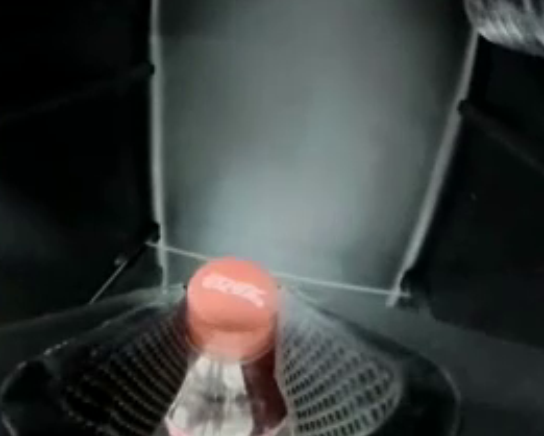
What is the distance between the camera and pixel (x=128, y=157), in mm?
approx. 316 mm
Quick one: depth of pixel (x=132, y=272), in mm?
approx. 373 mm
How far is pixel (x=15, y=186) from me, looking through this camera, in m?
approx. 0.183 m
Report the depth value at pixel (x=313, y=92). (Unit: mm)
approx. 298 mm
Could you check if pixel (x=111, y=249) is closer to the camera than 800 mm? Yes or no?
yes
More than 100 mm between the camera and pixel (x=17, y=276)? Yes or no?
yes
